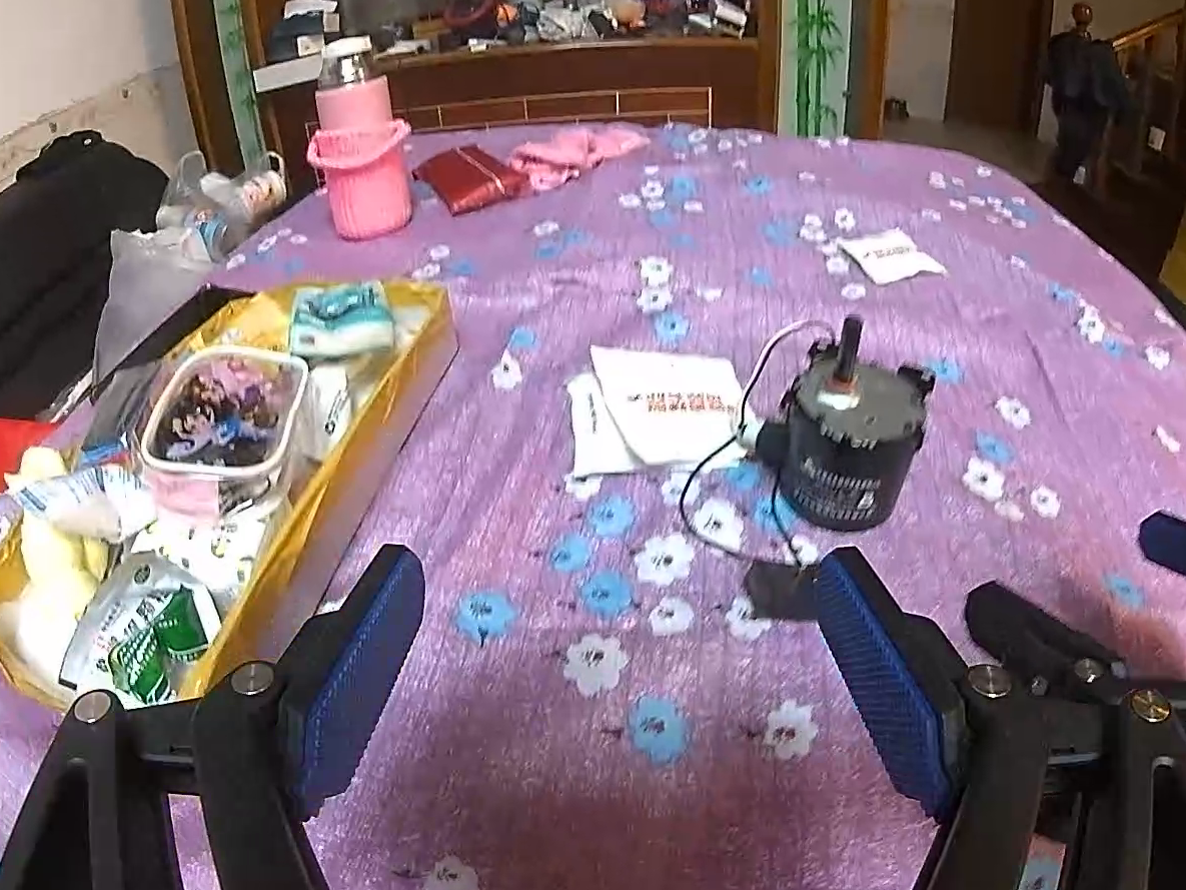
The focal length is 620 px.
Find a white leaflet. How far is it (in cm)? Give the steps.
Position in the image: (657, 406)
Edge pixels: (606, 404), (735, 416)
Size in pixels = √((735 - 606)² + (416 - 404)²) = 130 px
Actual size ≈ 6.3 cm
Depth = focal length × actual size / size in pixels = 620 × 6.3 / 130 = 30.0 cm
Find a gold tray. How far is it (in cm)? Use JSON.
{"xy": [413, 385], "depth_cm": 30.5}
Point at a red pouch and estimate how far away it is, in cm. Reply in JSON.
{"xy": [467, 179], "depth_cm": 58.0}
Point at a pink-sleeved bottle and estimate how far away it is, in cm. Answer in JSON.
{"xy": [356, 165], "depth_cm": 47.4}
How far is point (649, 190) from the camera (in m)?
0.582
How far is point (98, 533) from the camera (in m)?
0.185
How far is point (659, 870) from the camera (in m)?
0.140
